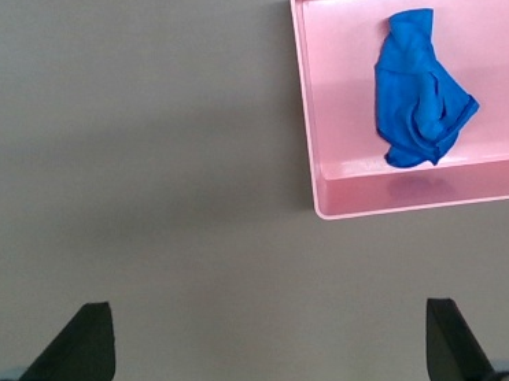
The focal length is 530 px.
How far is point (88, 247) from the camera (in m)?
0.660
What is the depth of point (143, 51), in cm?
61.2
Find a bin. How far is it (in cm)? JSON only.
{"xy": [309, 115], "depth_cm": 56.3}
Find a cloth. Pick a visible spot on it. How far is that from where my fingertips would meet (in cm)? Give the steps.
Where the fingertips would meet: pixel (270, 310), depth ≈ 16.4 cm
Cloth: pixel (419, 88), depth ≈ 58.5 cm
Ahead = object depth - fingertip depth = 58.5 - 16.4 = 42.1 cm
Right of the fingertips ≈ 13.6 cm
Down from the fingertips ≈ -9.2 cm
Distance = sqrt(ahead^2 + right^2 + down^2) = sqrt(42.1^2 + 13.6^2 + (-9.2)^2) = 45.2 cm
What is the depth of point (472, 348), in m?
0.120
